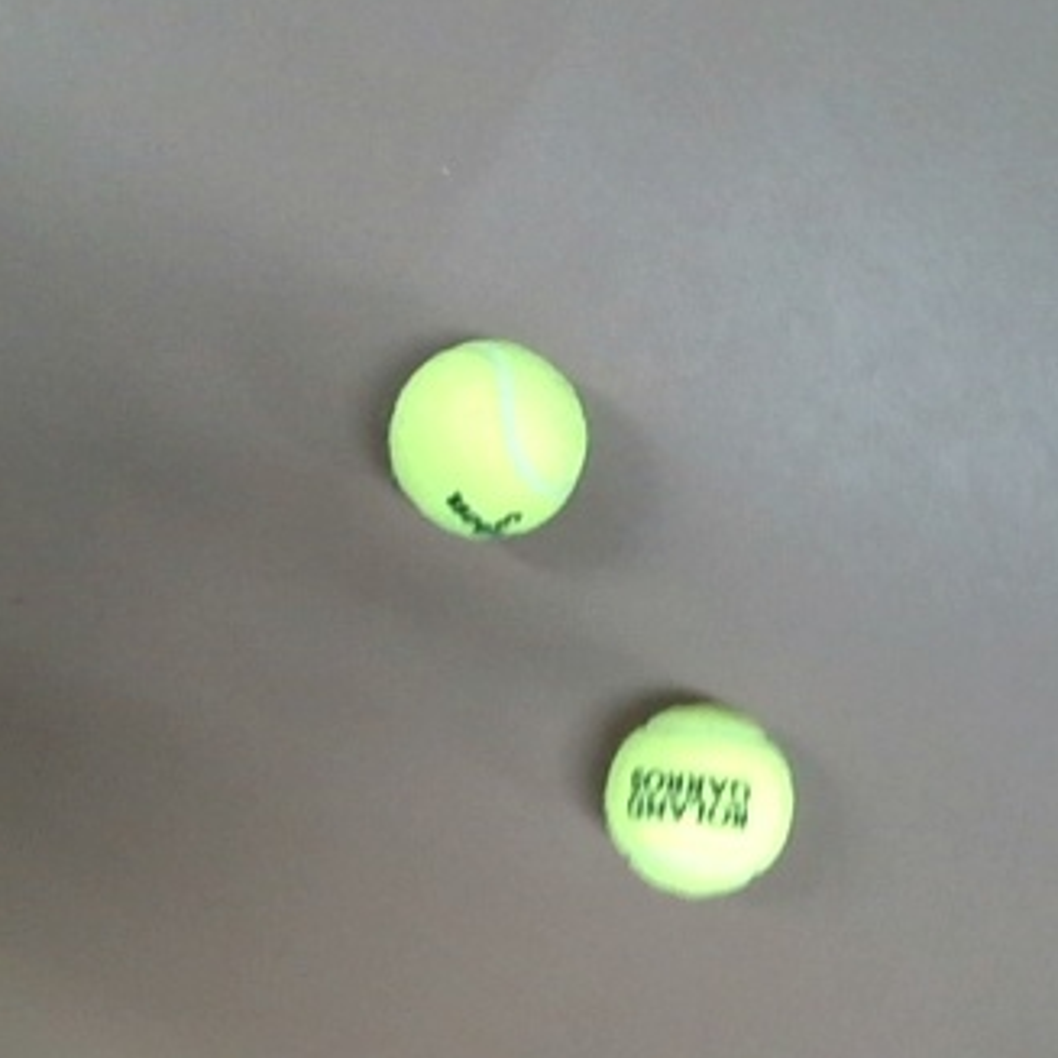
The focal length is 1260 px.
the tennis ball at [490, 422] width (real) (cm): 6.5
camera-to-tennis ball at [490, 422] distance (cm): 40.7
